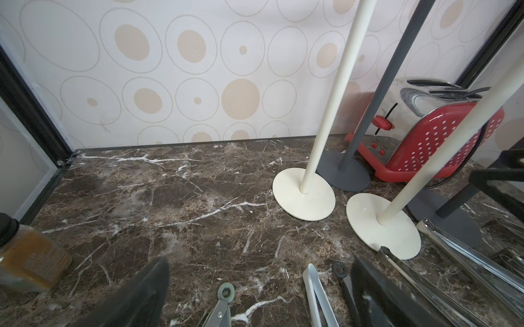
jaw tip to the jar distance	30.4 centimeters
